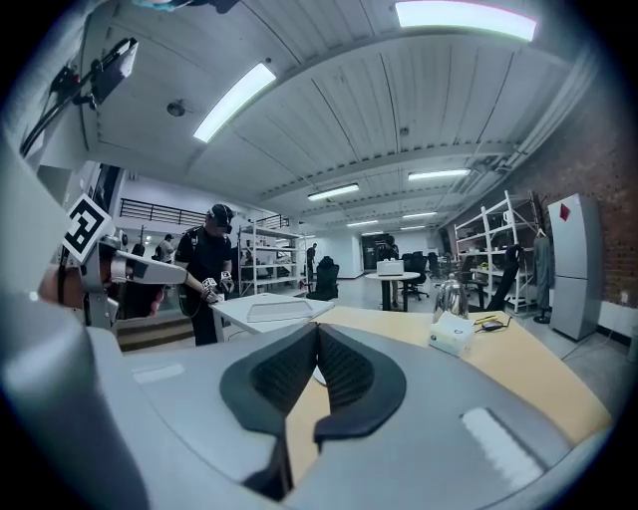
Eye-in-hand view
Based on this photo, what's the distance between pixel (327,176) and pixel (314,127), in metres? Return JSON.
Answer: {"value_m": 1.15}
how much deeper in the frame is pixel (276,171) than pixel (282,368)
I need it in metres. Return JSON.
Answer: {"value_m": 2.72}
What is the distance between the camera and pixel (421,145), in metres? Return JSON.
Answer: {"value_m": 1.96}
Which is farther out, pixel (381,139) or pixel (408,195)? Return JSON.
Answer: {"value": "pixel (408,195)"}
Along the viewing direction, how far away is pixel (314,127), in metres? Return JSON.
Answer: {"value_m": 1.75}
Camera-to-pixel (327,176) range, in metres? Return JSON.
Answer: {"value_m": 2.86}
